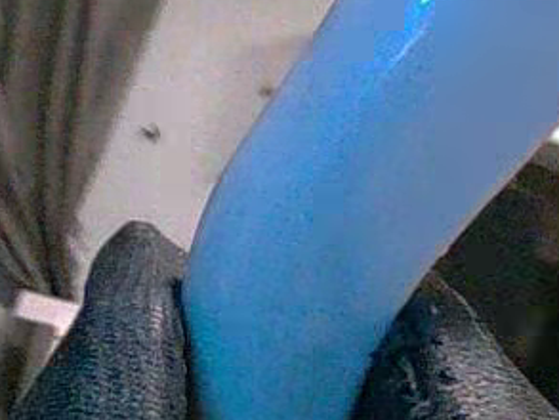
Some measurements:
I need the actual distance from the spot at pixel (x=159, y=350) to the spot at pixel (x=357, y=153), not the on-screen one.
25 millimeters

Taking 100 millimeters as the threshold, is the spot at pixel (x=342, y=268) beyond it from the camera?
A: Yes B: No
B

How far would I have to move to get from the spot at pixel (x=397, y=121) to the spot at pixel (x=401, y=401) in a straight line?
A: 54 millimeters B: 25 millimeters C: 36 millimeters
B

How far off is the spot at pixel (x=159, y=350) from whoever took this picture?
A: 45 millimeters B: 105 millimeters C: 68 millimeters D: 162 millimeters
C

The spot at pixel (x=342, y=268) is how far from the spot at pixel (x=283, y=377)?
12 millimeters

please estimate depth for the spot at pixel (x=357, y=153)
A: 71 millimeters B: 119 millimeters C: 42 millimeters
A

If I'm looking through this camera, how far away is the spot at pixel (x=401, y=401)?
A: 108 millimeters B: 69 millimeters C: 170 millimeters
B

